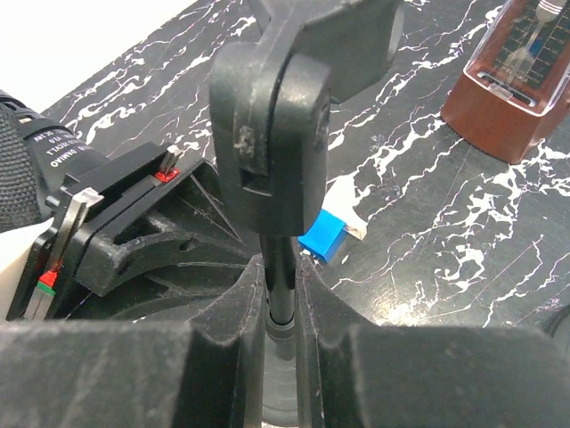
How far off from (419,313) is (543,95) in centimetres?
20.7

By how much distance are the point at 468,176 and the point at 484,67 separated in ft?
0.332

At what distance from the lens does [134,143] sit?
465mm

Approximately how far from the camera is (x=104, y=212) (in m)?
0.131

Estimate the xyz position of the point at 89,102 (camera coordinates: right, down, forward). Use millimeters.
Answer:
(-291, -171, 513)

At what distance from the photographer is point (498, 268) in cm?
31.2

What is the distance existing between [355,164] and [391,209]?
6.3cm

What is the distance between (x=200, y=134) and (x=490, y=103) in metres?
0.320

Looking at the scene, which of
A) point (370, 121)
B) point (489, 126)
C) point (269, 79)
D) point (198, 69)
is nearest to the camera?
point (269, 79)

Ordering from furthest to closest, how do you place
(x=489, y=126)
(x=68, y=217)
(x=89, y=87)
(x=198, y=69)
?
(x=89, y=87) > (x=198, y=69) > (x=489, y=126) > (x=68, y=217)

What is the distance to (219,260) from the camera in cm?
17.7

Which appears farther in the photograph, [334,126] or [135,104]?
[135,104]

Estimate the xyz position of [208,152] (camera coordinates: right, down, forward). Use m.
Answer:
(-0.094, -0.080, 0.431)

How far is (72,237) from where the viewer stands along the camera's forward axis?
12.1 centimetres

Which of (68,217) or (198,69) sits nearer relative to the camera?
(68,217)

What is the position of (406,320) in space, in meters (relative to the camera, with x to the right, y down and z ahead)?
(0.110, 0.093, 0.316)

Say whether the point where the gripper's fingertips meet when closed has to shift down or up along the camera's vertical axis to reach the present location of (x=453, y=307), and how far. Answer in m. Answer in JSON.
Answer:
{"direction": "down", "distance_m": 0.060}

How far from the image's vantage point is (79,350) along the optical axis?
3.3 cm

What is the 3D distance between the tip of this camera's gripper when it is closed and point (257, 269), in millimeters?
27

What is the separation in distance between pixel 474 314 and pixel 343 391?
310 mm

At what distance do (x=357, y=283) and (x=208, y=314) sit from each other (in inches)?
10.62

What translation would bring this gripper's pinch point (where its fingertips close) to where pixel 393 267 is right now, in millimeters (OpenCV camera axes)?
(105, 28, 185)

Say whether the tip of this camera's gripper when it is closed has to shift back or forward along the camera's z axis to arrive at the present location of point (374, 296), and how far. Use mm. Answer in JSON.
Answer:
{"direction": "forward", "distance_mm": 180}

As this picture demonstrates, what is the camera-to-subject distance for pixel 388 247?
34.2cm

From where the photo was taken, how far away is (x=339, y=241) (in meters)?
0.344

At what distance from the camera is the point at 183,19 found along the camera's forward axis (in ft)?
1.726

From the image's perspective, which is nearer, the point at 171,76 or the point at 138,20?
the point at 171,76
